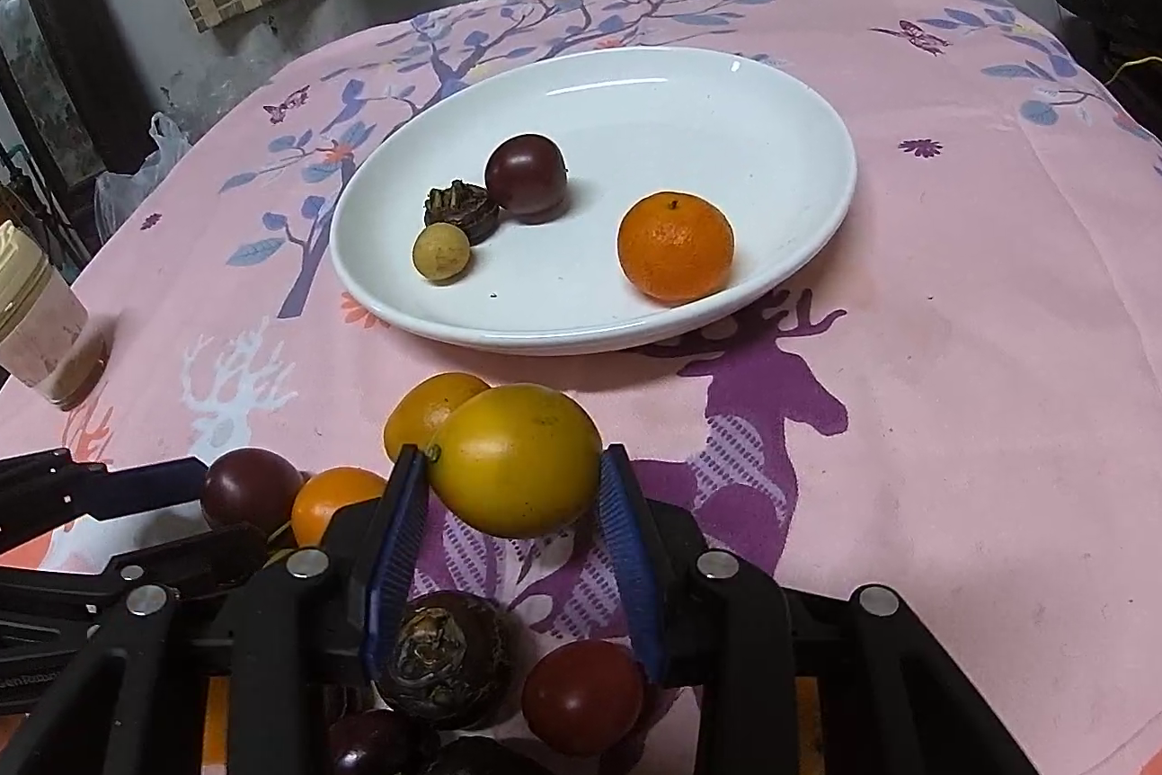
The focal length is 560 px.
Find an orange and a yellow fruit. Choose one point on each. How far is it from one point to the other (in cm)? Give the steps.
Orange: pixel (673, 241), depth ≈ 18.5 cm
Yellow fruit: pixel (513, 460), depth ≈ 10.8 cm
Difference in the image plane ≈ 7.8 cm
Depth difference = 18.5 - 10.8 = 7.7 cm
Straight-line distance = √(difference in the image plane² + depth difference²) = √(7.8² + 7.7²) = 11.0 cm
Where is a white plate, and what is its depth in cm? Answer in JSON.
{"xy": [733, 131], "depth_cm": 27.3}
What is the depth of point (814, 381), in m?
0.168
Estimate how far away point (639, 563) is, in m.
0.082
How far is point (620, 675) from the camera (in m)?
0.111
